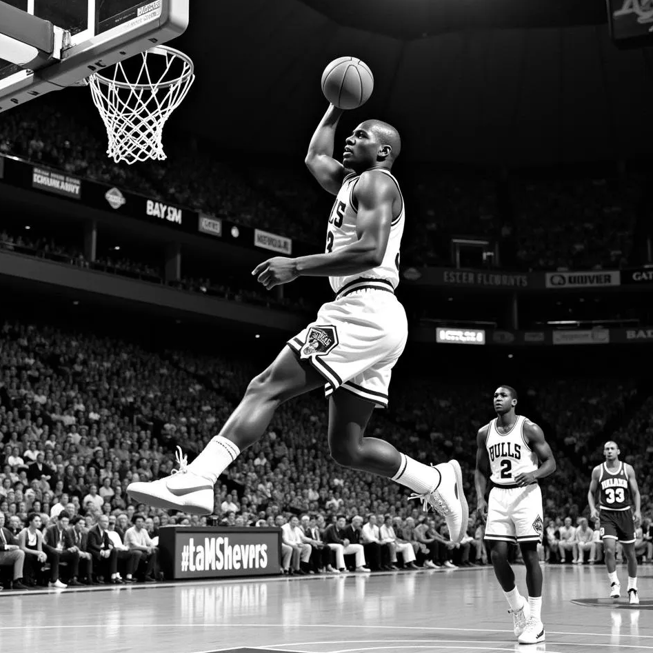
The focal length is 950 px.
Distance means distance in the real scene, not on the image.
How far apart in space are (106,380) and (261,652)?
1887 cm

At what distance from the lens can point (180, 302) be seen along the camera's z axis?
28347 mm

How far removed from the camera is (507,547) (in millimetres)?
9180

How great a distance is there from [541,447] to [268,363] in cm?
2555

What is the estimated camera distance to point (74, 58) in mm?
6423

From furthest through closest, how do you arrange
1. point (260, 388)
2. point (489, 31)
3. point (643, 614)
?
point (489, 31)
point (643, 614)
point (260, 388)

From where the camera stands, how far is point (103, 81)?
10042 millimetres

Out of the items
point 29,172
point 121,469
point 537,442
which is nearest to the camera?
point 537,442

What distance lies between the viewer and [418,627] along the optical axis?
9725mm

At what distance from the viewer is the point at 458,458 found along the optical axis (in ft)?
109

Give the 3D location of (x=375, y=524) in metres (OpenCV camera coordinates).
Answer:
(1.17, 4.74, 22.79)

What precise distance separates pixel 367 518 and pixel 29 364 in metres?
9.13

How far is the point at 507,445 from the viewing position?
9248 millimetres

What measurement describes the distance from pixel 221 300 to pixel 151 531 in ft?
40.5

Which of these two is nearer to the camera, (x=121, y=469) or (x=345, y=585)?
(x=345, y=585)

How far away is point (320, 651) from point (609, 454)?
6807mm

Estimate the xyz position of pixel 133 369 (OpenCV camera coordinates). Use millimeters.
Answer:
(-5464, 1210, 26876)

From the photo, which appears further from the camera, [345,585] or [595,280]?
[595,280]

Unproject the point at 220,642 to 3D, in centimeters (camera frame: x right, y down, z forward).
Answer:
(-91, 271, 816)

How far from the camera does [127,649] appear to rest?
760 cm

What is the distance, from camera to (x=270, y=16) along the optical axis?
2890 centimetres

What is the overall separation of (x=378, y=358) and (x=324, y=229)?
1210 inches

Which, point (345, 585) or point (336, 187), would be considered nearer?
point (336, 187)
